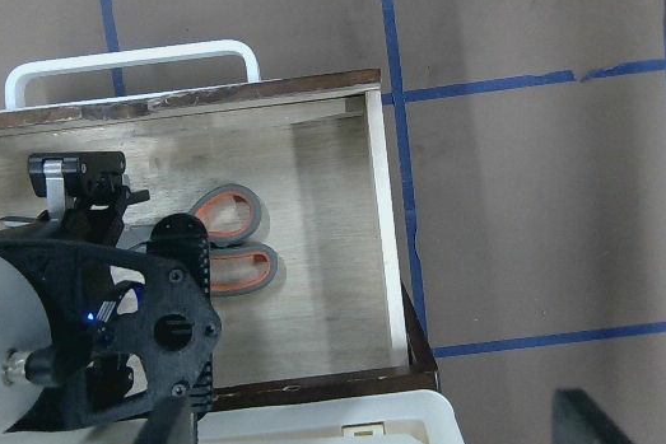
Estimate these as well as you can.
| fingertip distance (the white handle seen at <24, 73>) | 34.1 centimeters. |
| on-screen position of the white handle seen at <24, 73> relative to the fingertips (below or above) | Above. |
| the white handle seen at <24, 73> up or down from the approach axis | Up. |
